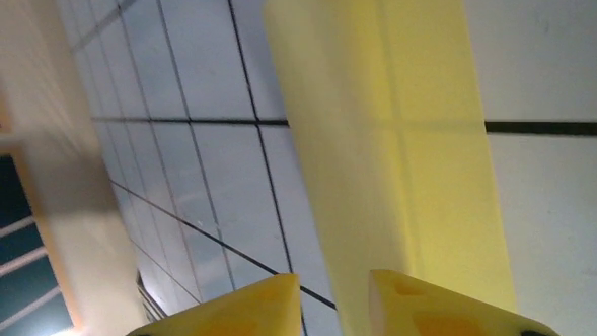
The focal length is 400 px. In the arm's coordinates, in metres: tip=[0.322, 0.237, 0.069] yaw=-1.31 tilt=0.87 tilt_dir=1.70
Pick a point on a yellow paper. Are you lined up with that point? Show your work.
Yellow paper: at (370, 44)
Spot straight below the gripper: (472, 206)
Offset right in the picture ≈ -0.044 m
Offset up in the picture ≈ 0.048 m
Picture right, in the arm's axes = (cos(yaw), sin(yaw)) = (cos(-1.31), sin(-1.31)) = (0.258, -0.966)
Picture up, in the arm's axes = (-sin(yaw), cos(yaw)) = (0.966, 0.258)
Move = offset right × picture right + offset up × picture up = -0.044 × (0.258, -0.966) + 0.048 × (0.966, 0.258) = (0.035, 0.055) m
Target = tip + move = (0.322, 0.237) + (0.035, 0.055) = (0.357, 0.292) m
Distance to move = √(0.035² + 0.055²) = 0.065 m
Lined up (within 0.02 m)? 0.065 ≥ 0.02, so no
